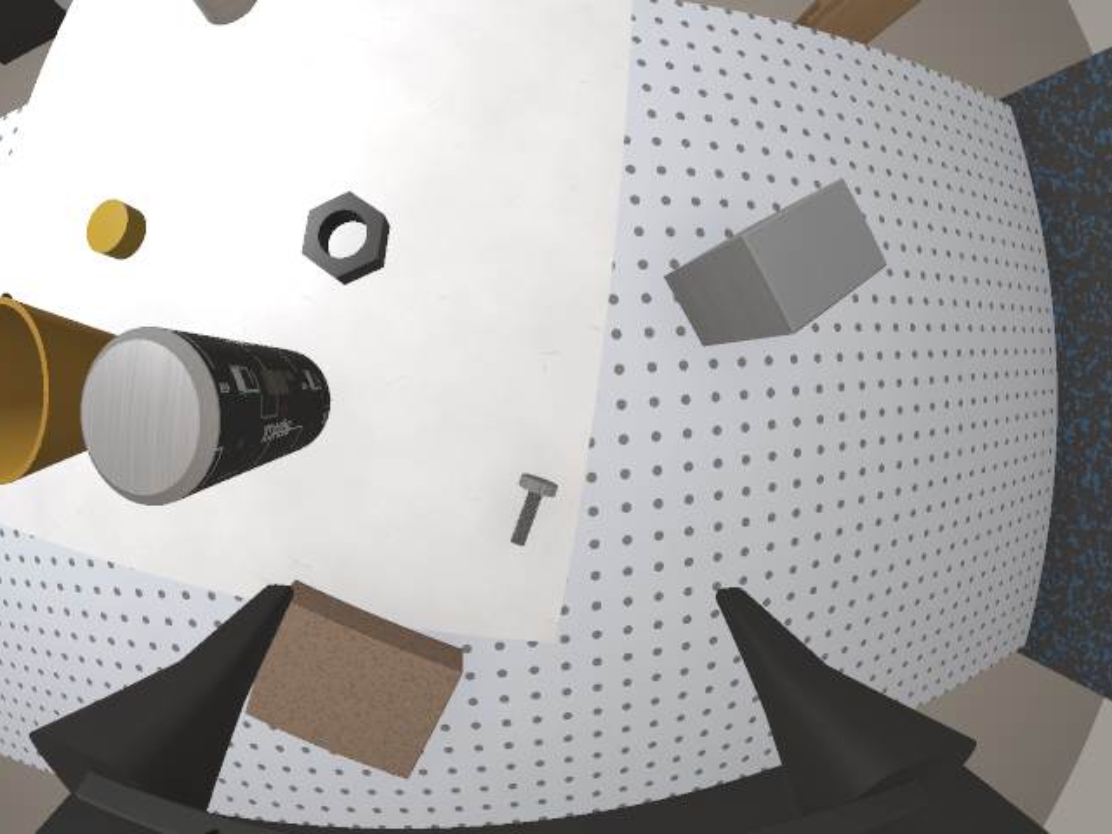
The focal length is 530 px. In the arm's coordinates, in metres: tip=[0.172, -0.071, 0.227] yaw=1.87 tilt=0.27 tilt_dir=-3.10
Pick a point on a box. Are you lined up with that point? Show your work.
Box: at (355, 681)
Where the gripper would land: (484, 484)
Error right in the picture ~ -0.068 m
Error up in the picture ~ -0.101 m
Picture right, in the arm's axes = (cos(yaw), sin(yaw)) = (cos(1.87), sin(1.87)) = (-0.295, 0.956)
Picture up, in the arm's axes = (-sin(yaw), cos(yaw)) = (-0.956, -0.295)
Move = error right * picture right + error up * picture up = -0.068 * (-0.295, 0.956) + (-0.101) * (-0.956, -0.295) = (0.117, -0.035) m
Target = tip + move = (0.172, -0.071) + (0.117, -0.035) = (0.289, -0.106) m
Distance to move = sqrt(0.117**2 + (-0.035)**2) = 0.122 m
Lined up (within 0.02 m)? 0.122 >= 0.02, so no
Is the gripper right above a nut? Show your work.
Nut: at (330, 223)
Where the gripper would land: (484, 484)
Error right in the picture ~ -0.079 m
Error up in the picture ~ 0.133 m
Picture right, in the arm's axes = (cos(yaw), sin(yaw)) = (cos(1.87), sin(1.87)) = (-0.295, 0.956)
Picture up, in the arm's axes = (-sin(yaw), cos(yaw)) = (-0.956, -0.295)
Move = error right * picture right + error up * picture up = -0.079 * (-0.295, 0.956) + 0.133 * (-0.956, -0.295) = (-0.104, -0.115) m
Target = tip + move = (0.172, -0.071) + (-0.104, -0.115) = (0.068, -0.186) m
Distance to move = sqrt((-0.104)**2 + (-0.115)**2) = 0.155 m
Lined up (within 0.02 m)? 0.155 >= 0.02, so no
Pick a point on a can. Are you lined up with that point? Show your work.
Can: at (195, 410)
Where the gripper would land: (484, 484)
Error right in the picture ~ -0.084 m
Error up in the picture ~ 0.045 m
Picture right, in the arm's axes = (cos(yaw), sin(yaw)) = (cos(1.87), sin(1.87)) = (-0.295, 0.956)
Picture up, in the arm's axes = (-sin(yaw), cos(yaw)) = (-0.956, -0.295)
Move = error right * picture right + error up * picture up = -0.084 * (-0.295, 0.956) + 0.045 * (-0.956, -0.295) = (-0.018, -0.094) m
Target = tip + move = (0.172, -0.071) + (-0.018, -0.094) = (0.154, -0.165) m
Distance to move = sqrt((-0.018)**2 + (-0.094)**2) = 0.096 m
Lined up (within 0.02 m)? 0.096 >= 0.02, so no
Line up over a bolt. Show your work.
Bolt: at (530, 504)
Where the gripper would land: (484, 484)
Error right in the picture ~ 0.022 m
Error up in the picture ~ -0.008 m
Picture right, in the arm's axes = (cos(yaw), sin(yaw)) = (cos(1.87), sin(1.87)) = (-0.295, 0.956)
Picture up, in the arm's axes = (-sin(yaw), cos(yaw)) = (-0.956, -0.295)
Move = error right * picture right + error up * picture up = 0.022 * (-0.295, 0.956) + (-0.008) * (-0.956, -0.295) = (0.001, 0.023) m
Target = tip + move = (0.172, -0.071) + (0.001, 0.023) = (0.173, -0.048) m
Distance to move = sqrt(0.001**2 + 0.023**2) = 0.023 m
Lined up to begin with (within 0.02 m)? 0.023 >= 0.02, so no
